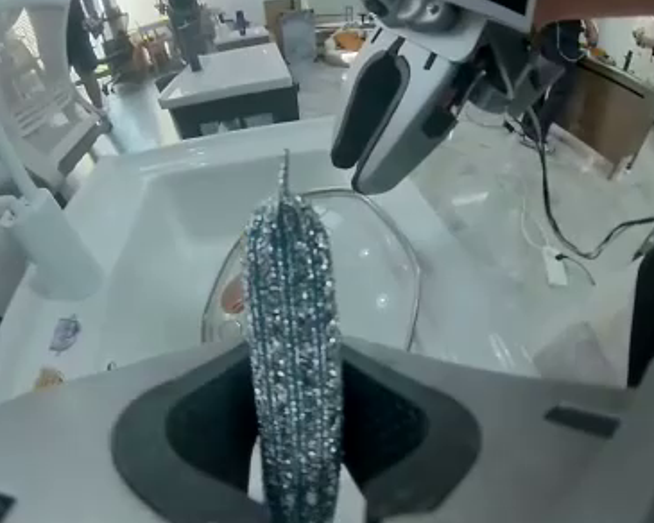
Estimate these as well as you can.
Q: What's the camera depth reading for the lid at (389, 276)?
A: 268 millimetres
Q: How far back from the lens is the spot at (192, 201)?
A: 398 millimetres
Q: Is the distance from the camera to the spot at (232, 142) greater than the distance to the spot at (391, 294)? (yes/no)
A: yes
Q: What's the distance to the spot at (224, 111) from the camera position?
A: 685 millimetres
